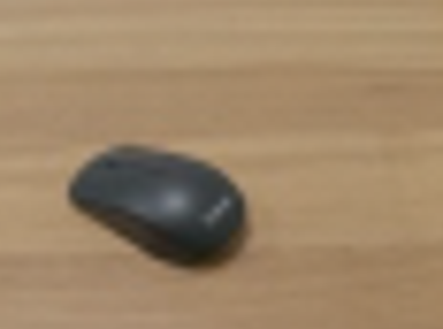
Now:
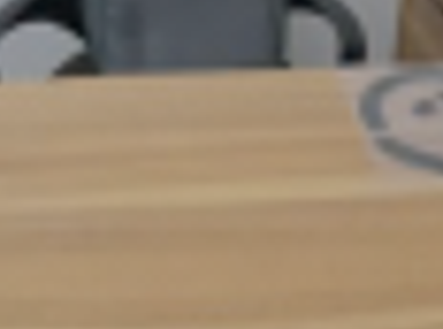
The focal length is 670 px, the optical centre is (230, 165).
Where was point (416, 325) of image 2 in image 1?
[316, 17]
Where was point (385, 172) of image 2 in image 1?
out of view
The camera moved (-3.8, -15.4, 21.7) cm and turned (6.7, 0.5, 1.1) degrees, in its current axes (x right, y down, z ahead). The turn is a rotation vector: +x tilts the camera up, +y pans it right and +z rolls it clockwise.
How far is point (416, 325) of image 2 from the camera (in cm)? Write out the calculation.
Same point in image 1: (316, 17)
Lens distortion: too large to triangulate
Depth by eye ≈ 36.7 cm
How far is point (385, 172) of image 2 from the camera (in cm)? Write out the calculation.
Same point in image 1: out of view, so can't triangulate
Depth by eye ≈ 48.5 cm
